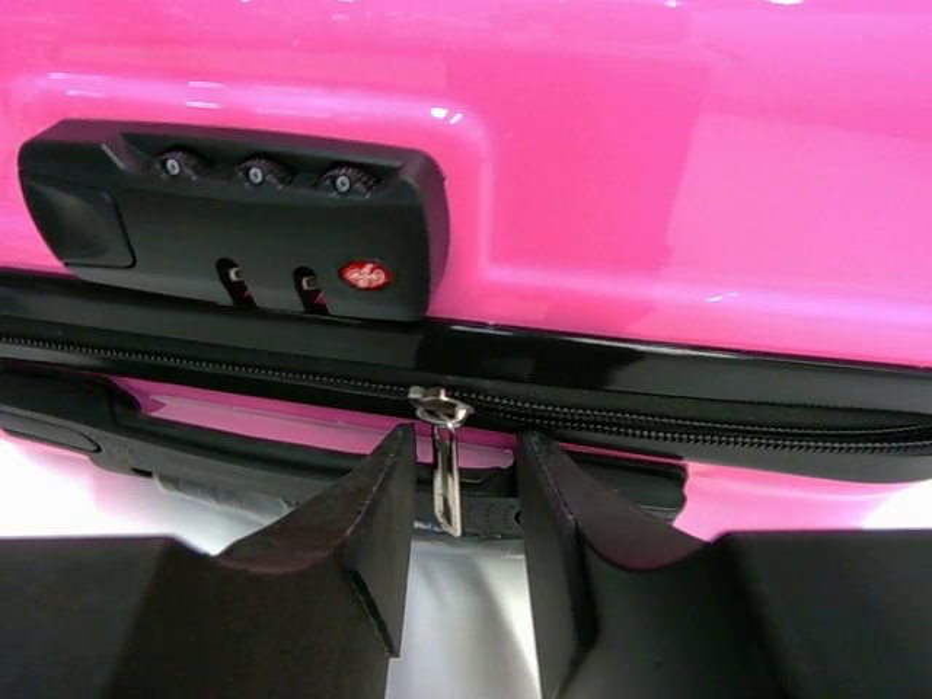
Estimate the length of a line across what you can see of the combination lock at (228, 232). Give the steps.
Real span ≈ 3.6 cm
Edges: (221, 304), (239, 131)
Apparent span = √((239 - 221)² + (304 - 131)²) = 174 px
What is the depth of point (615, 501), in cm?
9.4
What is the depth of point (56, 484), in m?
0.251
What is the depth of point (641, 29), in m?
0.087
